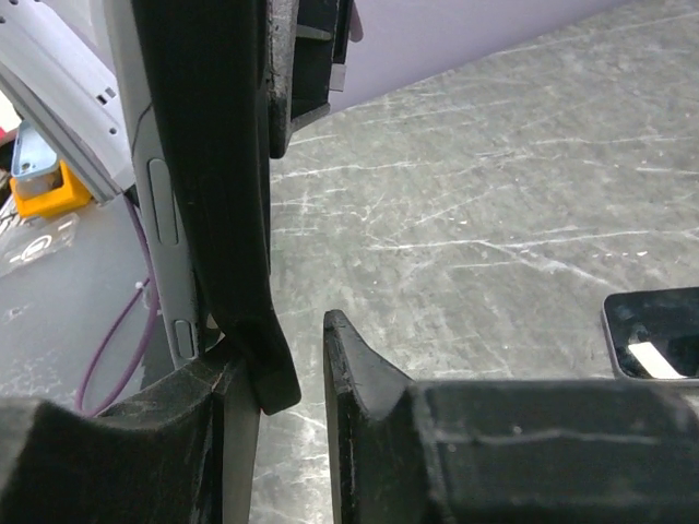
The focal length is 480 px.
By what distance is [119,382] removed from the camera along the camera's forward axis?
0.448 meters

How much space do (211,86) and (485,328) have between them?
0.347m

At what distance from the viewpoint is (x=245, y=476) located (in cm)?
10.6

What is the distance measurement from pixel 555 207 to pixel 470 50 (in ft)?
1.155

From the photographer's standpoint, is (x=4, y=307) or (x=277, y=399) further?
(x=4, y=307)

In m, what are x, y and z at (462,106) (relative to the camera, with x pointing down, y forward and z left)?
(-0.193, 0.597, -0.139)

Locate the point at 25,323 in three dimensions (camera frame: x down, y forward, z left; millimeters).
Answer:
(81, 585, 423)

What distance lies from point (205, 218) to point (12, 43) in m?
0.414

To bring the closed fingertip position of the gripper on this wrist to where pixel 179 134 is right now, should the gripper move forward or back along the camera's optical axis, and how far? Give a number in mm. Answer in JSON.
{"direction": "back", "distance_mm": 92}

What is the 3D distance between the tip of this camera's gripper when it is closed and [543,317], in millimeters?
269

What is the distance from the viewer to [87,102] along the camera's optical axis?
37.8 centimetres

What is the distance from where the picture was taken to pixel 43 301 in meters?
0.606

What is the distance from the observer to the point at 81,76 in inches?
14.68

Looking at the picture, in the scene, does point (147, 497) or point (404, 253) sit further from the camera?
point (404, 253)

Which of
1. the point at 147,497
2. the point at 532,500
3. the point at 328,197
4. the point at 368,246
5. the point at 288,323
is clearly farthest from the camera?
the point at 328,197

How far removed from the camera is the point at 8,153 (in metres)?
0.781

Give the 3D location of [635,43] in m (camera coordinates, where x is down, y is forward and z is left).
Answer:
(-0.255, 0.570, -0.331)

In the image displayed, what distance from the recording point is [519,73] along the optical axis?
0.606m

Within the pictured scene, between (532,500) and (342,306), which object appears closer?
(532,500)

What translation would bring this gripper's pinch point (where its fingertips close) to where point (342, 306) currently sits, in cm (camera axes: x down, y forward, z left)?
(2.2, 28.5, -1.0)

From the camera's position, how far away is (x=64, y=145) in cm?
66.5

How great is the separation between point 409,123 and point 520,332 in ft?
1.128

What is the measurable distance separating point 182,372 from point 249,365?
0.063 ft

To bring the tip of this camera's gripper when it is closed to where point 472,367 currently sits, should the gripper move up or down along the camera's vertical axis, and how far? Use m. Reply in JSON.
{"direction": "down", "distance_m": 0.059}

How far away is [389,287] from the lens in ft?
1.416

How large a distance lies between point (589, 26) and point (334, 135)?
0.354 metres

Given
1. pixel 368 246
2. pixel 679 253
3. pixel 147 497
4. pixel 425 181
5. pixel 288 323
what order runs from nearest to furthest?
pixel 147 497 → pixel 679 253 → pixel 288 323 → pixel 368 246 → pixel 425 181
